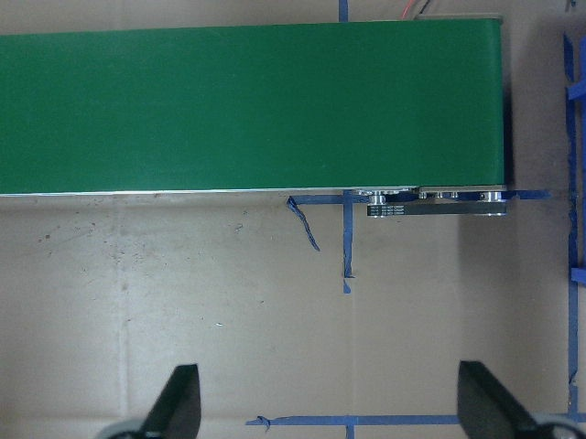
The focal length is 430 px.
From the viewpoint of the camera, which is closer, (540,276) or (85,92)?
(85,92)

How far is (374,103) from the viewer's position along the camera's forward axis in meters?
0.390

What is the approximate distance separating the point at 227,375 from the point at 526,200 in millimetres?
375

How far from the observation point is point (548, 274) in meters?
0.455

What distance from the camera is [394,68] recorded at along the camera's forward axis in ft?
1.276

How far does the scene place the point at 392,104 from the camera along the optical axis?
0.389 metres

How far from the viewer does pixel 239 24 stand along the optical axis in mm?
462

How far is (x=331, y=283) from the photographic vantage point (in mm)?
463

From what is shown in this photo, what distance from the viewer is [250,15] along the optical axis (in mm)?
462

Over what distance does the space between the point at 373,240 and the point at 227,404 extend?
0.241m

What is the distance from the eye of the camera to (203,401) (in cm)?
46.9

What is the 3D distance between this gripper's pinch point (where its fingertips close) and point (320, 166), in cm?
25.4

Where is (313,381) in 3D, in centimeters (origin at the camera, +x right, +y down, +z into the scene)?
(2.0, 17.7, 46.5)

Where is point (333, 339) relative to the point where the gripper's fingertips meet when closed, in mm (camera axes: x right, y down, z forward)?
(31, 73, 304)

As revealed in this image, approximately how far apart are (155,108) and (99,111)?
53 millimetres

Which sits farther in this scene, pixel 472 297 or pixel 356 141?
pixel 472 297

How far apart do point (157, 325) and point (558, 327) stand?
0.435m

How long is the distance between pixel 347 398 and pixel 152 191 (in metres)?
0.299

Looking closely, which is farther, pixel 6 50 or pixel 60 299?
pixel 60 299

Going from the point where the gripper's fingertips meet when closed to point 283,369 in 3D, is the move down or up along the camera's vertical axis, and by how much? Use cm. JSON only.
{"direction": "down", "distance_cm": 10.6}

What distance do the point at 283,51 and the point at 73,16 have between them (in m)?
0.256

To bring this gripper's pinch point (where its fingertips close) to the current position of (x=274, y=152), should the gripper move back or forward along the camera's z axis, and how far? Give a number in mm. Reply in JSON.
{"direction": "forward", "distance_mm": 232}

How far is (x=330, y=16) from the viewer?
460 mm

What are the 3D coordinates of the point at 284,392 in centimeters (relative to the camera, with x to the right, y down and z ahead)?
(-1.2, 19.0, 46.6)

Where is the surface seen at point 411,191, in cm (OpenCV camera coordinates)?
(10.9, -2.6, 39.9)
